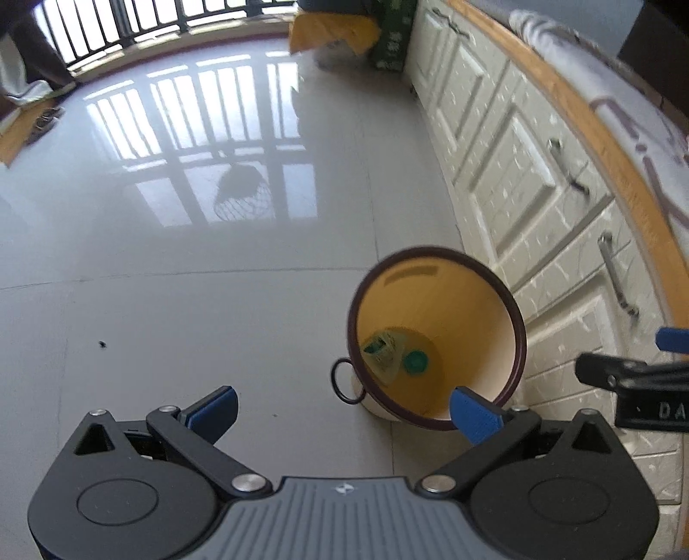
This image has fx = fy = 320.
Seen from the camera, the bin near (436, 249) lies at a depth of 43 centimetres.
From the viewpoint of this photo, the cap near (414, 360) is 64 centimetres away.
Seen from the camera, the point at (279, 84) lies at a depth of 102 centimetres.
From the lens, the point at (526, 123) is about 40 centimetres away.
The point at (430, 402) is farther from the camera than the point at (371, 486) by 55 centimetres.
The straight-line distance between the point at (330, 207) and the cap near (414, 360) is 43 centimetres.
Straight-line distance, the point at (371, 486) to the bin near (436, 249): 41 centimetres.
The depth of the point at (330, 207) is 78 centimetres.
